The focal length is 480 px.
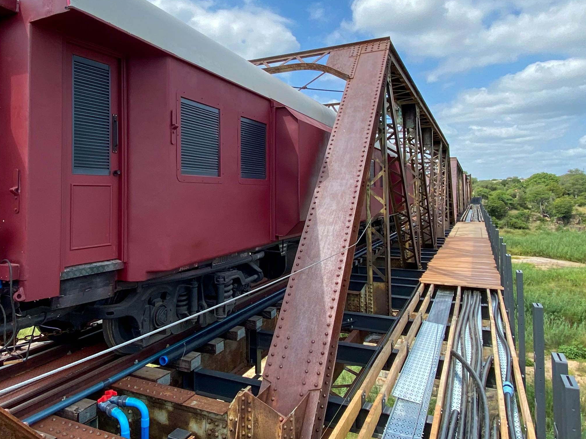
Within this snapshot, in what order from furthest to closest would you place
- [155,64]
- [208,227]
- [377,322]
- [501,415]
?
[377,322] → [208,227] → [155,64] → [501,415]

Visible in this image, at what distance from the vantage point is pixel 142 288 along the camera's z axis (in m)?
4.94

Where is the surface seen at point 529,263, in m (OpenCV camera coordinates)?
(11.01, 1.95, 24.65)

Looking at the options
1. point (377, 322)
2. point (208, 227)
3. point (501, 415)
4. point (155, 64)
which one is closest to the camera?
point (501, 415)

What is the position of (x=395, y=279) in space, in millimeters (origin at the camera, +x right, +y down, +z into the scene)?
(1729, 999, 8820)

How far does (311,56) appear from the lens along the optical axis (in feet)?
22.5

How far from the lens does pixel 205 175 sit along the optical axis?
5.24 meters

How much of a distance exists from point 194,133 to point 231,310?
9.85ft

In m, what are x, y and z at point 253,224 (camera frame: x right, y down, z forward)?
(-0.58, 0.04, 6.65)

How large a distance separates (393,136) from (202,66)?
4.84 m

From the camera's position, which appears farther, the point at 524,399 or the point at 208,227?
the point at 208,227

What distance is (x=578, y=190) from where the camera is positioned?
77.0 metres

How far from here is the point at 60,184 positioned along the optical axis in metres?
3.75

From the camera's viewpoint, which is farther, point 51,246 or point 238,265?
point 238,265

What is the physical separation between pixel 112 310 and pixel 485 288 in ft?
18.2

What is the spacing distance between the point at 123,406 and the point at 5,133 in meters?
2.44

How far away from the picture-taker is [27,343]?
528cm

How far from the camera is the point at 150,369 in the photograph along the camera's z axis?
469 cm

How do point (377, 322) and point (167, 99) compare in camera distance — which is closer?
point (167, 99)

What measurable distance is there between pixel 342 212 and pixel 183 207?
1.59 m

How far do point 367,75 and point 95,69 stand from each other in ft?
11.0

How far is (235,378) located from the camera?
4732mm

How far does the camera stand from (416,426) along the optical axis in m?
3.47
